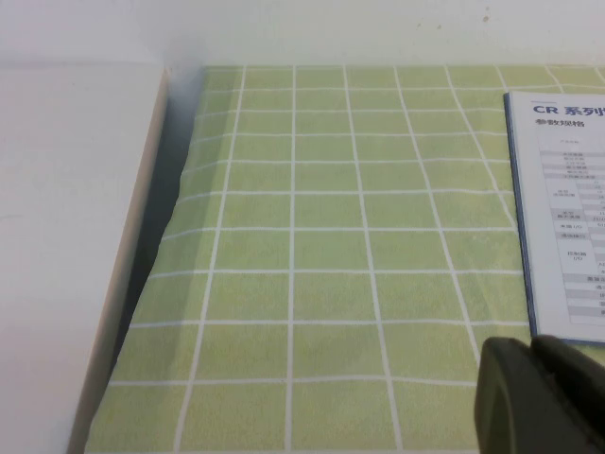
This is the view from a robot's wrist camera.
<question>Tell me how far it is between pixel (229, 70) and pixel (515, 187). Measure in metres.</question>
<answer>0.310 m</answer>
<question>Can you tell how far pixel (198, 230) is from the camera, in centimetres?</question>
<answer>37.9 cm</answer>
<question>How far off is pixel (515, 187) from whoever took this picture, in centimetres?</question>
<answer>41.3 cm</answer>
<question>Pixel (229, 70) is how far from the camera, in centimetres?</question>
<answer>57.5 cm</answer>
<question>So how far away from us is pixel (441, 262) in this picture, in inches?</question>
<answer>13.8 in</answer>
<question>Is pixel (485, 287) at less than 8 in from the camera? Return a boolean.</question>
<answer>false</answer>
